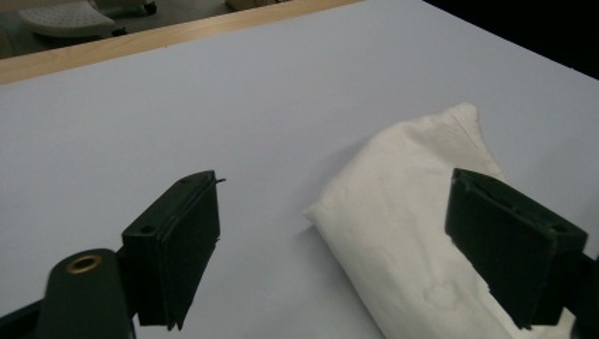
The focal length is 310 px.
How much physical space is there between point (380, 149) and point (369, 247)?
66 mm

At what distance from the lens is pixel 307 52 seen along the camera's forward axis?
351 mm

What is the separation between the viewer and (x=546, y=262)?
0.06 m

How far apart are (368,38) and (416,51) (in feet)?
0.20

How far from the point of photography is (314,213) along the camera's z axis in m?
0.18

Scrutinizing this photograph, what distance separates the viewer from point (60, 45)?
1415 millimetres

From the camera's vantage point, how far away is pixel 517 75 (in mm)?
351

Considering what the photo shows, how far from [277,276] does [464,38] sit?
403 millimetres

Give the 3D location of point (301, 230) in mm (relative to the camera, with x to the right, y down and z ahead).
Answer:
(2, 40, 198)

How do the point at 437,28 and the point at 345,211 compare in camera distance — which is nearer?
the point at 345,211

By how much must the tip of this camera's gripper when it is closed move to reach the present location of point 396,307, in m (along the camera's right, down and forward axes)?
(0.037, 0.061, 0.037)

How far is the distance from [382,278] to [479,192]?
0.09 metres

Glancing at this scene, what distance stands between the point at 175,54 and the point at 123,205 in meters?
0.20

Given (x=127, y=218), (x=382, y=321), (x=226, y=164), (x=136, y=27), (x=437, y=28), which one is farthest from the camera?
(x=136, y=27)

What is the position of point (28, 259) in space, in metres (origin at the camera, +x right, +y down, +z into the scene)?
(-0.155, 0.052, 0.174)

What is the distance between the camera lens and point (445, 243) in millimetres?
160

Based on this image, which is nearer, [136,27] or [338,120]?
[338,120]

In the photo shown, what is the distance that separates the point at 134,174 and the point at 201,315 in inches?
4.54

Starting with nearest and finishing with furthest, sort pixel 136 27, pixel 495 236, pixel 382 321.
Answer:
pixel 495 236
pixel 382 321
pixel 136 27

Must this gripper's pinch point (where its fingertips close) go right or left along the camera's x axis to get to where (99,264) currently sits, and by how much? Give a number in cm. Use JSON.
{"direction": "left", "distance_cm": 5.1}

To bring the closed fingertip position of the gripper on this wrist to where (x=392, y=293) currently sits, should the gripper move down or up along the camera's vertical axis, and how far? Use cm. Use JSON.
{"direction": "down", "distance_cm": 5.5}

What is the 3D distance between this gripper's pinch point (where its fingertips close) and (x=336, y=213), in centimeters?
6.5

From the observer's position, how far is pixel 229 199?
0.21m

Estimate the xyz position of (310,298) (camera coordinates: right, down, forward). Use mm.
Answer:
(7, 72, 170)

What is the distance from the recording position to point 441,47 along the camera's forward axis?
0.38 m

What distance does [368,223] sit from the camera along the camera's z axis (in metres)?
0.17

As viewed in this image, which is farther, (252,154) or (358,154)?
(252,154)
